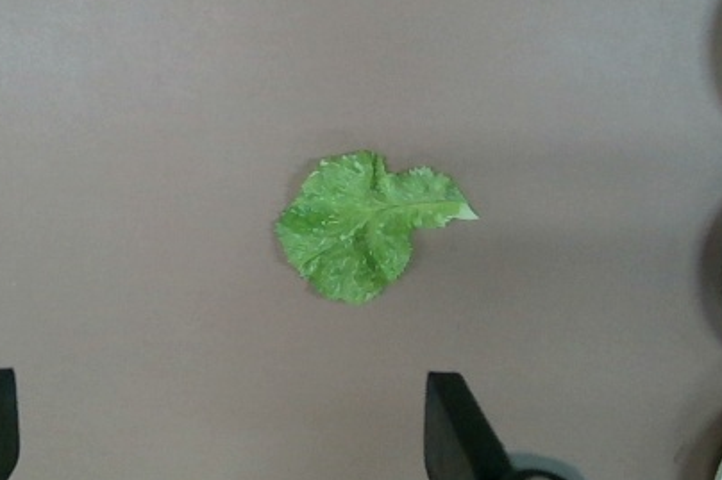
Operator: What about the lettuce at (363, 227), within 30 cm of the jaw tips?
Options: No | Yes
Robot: No
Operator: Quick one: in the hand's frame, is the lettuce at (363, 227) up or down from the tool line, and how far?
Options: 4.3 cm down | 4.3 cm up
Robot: 4.3 cm down
